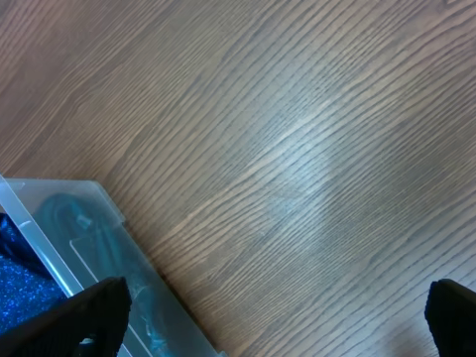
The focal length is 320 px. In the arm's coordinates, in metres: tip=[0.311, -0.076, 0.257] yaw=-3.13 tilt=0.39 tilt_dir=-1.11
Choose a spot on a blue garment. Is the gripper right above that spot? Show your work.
Blue garment: pixel (13, 292)
Spot straight below the gripper: (321, 189)
Gap right in the image ≈ -0.284 m
Gap up in the image ≈ -0.092 m
Image right, in the arm's axes = (cos(yaw), sin(yaw)) = (cos(-3.13), sin(-3.13)) = (-1.000, -0.012)
Image up, in the arm's axes = (-sin(yaw), cos(yaw)) = (0.012, -1.000)
Move = gap right * image right + gap up * image up = -0.284 * (-1.000, -0.012) + (-0.092) * (0.012, -1.000) = (0.283, 0.095) m
Target = tip + move = (0.311, -0.076) + (0.283, 0.095) = (0.594, 0.019) m
Length of the move = sqrt(0.283^2 + 0.095^2) = 0.299 m
Lined up (within 0.02 m)? 0.299 >= 0.02, so no
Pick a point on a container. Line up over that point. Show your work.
Container: pixel (63, 212)
Spot straight below the gripper: (321, 189)
Gap right in the image ≈ -0.263 m
Gap up in the image ≈ -0.022 m
Image right, in the arm's axes = (cos(yaw), sin(yaw)) = (cos(-3.13), sin(-3.13)) = (-1.000, -0.012)
Image up, in the arm's axes = (-sin(yaw), cos(yaw)) = (0.012, -1.000)
Move = gap right * image right + gap up * image up = -0.263 * (-1.000, -0.012) + (-0.022) * (0.012, -1.000) = (0.263, 0.025) m
Target = tip + move = (0.311, -0.076) + (0.263, 0.025) = (0.574, -0.051) m
Length of the move = sqrt(0.263^2 + 0.025^2) = 0.264 m
Lined up before moving (within 0.02 m)? 0.264 >= 0.02, so no
